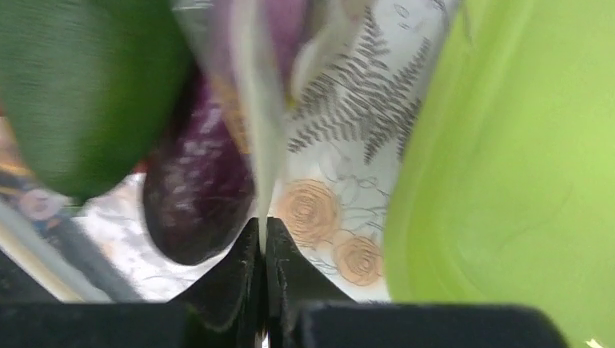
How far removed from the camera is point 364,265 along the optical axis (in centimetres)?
24.7

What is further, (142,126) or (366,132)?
(366,132)

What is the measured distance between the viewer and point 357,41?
0.257 metres

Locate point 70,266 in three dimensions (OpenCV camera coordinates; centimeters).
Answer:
(-16.2, 6.3, 28.0)

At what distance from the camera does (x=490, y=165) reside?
0.783 feet

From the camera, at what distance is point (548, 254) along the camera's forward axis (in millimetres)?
230

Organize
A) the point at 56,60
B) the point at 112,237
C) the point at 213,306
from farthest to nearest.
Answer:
1. the point at 112,237
2. the point at 56,60
3. the point at 213,306

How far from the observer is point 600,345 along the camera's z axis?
222 mm

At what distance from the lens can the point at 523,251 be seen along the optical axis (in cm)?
23.3

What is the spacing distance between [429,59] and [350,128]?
0.190ft

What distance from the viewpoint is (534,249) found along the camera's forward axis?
0.760 feet

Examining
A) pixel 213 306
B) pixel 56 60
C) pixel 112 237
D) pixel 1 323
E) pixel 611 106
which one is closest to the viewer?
pixel 1 323

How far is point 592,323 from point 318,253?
0.457 feet

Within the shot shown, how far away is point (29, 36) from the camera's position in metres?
0.107

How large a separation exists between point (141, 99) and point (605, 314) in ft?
0.775

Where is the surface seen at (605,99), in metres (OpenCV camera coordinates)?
(0.150, -0.038, 0.230)

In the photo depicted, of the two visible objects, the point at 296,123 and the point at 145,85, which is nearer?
the point at 145,85

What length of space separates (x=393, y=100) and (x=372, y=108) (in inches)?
0.49

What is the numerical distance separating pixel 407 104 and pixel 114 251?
0.677ft

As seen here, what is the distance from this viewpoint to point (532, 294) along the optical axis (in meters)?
0.230

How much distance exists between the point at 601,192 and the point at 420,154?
8.8cm

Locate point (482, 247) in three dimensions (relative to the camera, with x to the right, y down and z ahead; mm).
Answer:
(92, 39, 236)

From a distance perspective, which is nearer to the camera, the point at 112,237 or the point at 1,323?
the point at 1,323
